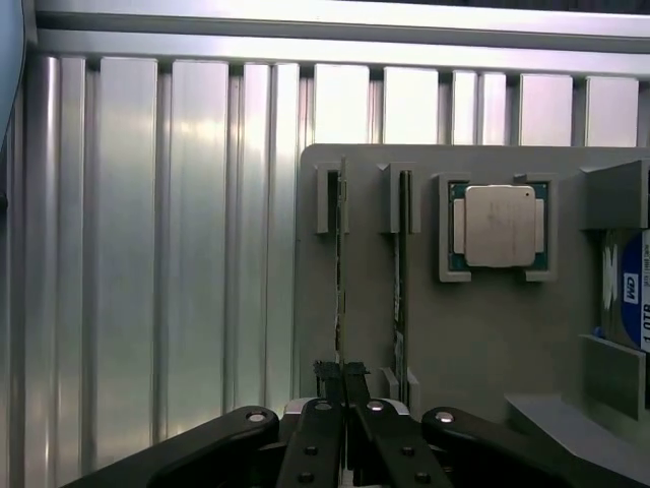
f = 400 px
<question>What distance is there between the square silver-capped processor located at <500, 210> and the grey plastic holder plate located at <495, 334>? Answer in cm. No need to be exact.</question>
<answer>7 centimetres</answer>
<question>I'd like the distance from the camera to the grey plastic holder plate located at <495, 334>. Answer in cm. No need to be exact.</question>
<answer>22 centimetres</answer>
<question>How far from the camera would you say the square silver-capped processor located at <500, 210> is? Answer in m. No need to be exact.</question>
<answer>0.21 metres</answer>
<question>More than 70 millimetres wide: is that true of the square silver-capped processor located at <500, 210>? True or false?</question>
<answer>false</answer>
